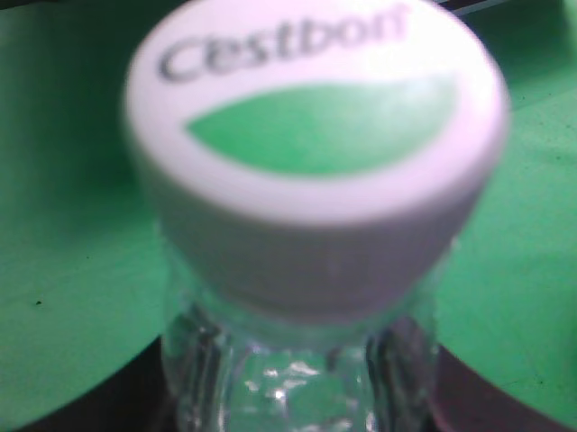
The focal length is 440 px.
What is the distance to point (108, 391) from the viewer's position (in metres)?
0.07

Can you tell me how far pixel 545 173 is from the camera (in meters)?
0.42

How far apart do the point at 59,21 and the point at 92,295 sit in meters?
0.36

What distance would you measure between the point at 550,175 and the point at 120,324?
0.40 metres

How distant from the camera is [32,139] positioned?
45.0cm

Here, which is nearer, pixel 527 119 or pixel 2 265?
pixel 2 265

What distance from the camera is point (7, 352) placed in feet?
1.12

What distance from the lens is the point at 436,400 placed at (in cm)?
6.9

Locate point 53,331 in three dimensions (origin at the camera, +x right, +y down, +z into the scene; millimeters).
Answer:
(-184, 102, 351)

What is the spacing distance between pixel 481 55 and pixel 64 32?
484mm

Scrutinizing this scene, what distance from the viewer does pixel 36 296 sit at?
366mm

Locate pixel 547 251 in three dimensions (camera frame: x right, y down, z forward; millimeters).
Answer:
(218, 42, 377)

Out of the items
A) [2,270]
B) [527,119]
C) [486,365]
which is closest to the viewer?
[486,365]

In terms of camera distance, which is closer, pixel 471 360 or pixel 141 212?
pixel 471 360

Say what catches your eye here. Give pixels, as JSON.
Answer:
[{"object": "water bottle", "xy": [306, 271]}]

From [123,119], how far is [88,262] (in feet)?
0.53

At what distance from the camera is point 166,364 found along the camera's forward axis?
8.2cm

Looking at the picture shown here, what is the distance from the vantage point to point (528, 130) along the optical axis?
0.44 meters
